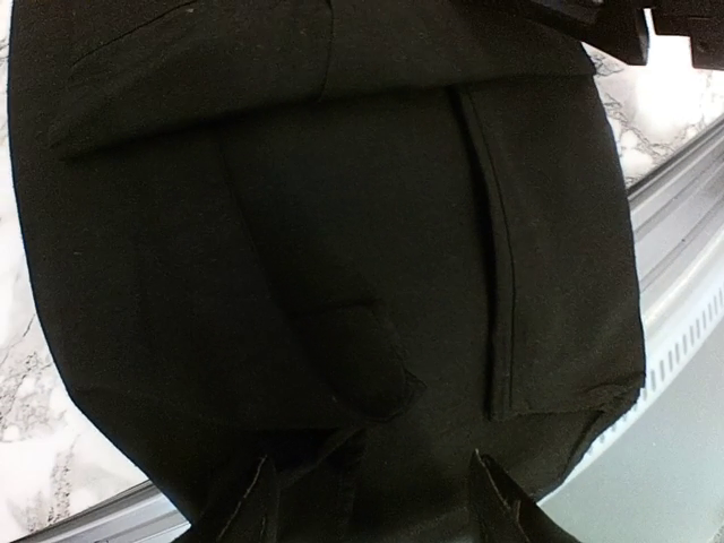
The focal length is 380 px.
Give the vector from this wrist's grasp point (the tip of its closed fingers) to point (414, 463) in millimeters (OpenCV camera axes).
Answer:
(18, 24, 54)

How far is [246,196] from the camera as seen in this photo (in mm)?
123

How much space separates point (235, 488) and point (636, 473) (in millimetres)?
266

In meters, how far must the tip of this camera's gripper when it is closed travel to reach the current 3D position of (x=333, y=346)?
0.047

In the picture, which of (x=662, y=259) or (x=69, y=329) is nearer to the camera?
(x=69, y=329)

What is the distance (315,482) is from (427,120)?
14.1 centimetres

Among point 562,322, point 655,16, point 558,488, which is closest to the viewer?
point 655,16

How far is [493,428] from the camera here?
0.155 m

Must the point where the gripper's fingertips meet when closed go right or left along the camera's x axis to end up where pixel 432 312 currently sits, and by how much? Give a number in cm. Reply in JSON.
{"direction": "right", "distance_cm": 2.3}

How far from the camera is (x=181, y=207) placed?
0.374ft

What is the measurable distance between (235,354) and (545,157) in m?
0.145

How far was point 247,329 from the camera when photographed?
11.6 cm

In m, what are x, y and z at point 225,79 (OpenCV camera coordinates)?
(-0.047, -0.065, 0.108)

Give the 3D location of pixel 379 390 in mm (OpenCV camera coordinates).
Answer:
(3, 38, 125)

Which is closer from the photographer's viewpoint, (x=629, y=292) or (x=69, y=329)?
(x=69, y=329)

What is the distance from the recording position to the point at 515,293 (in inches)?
5.79

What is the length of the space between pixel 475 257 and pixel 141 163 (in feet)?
0.415

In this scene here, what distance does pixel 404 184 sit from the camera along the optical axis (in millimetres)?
135

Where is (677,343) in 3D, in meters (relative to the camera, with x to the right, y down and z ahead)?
(0.206, 0.043, 0.195)

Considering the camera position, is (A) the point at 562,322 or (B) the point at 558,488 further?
(B) the point at 558,488

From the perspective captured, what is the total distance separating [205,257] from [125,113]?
5.8cm

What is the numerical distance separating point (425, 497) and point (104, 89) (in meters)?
0.205

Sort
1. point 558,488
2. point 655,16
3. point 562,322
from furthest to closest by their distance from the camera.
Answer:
point 558,488, point 562,322, point 655,16

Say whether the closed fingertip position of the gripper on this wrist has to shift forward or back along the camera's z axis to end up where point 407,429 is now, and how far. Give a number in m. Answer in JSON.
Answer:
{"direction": "forward", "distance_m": 0.051}

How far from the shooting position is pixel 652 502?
8.32 inches

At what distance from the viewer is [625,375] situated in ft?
0.542

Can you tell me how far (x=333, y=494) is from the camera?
0.128m
